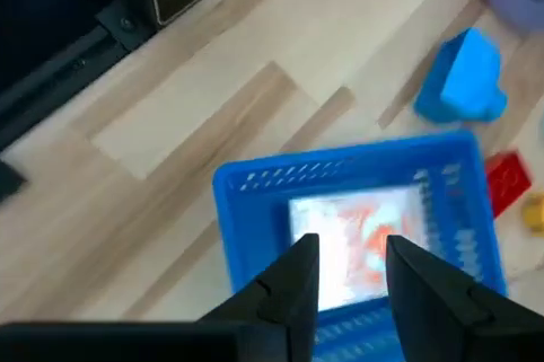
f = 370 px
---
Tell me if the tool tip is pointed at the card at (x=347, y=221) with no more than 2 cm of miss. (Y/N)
N
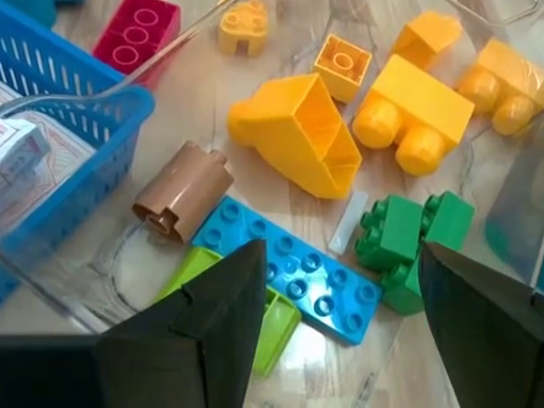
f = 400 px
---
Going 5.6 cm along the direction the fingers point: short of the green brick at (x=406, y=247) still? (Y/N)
Y
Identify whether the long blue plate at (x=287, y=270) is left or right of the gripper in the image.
Easy: left.
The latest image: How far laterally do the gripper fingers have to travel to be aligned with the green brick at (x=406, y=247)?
Close to 3.9 cm right.
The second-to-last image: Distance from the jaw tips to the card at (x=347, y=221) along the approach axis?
About 10.3 cm, forward only.
